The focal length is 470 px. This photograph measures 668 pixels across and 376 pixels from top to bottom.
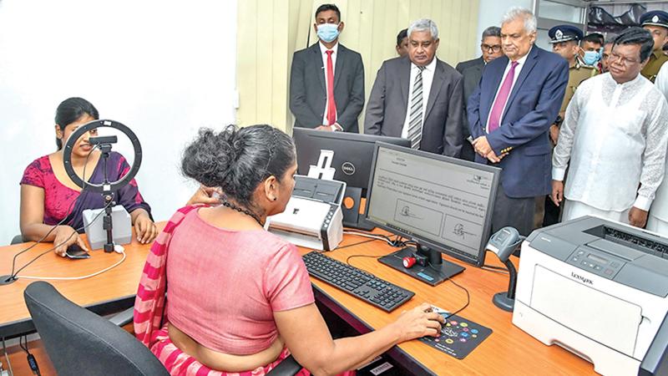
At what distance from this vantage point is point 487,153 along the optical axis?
255 centimetres

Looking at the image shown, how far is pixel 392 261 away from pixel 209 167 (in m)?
0.80

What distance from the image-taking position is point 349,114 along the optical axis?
347 centimetres

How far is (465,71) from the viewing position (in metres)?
3.54

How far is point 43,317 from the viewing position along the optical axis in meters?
0.87

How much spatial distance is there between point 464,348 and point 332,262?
570 millimetres

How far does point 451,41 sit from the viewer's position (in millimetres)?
4270

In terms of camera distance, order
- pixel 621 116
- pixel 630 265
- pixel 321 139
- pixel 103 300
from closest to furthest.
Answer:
pixel 630 265
pixel 103 300
pixel 321 139
pixel 621 116

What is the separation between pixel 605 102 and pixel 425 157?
156 centimetres

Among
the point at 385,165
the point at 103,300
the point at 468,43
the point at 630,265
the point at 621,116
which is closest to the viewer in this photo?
the point at 630,265

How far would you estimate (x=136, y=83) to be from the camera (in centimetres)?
304

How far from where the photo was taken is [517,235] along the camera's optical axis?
1385 millimetres

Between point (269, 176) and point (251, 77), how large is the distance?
7.70 feet

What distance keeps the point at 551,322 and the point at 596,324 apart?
0.12 metres

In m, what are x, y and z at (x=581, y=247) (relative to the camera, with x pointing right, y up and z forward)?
(0.61, -0.15, 1.17)

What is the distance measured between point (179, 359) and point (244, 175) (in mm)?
510

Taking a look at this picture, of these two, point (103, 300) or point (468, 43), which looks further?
point (468, 43)

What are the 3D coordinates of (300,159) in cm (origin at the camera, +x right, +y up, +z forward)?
(-15, 13, 208)

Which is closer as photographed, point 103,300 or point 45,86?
point 103,300

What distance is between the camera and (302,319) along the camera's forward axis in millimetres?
1074

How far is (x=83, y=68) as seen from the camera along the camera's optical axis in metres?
2.85

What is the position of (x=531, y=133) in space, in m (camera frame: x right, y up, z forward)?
(1.03, 0.28, 2.47)

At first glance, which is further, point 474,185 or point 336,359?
point 474,185
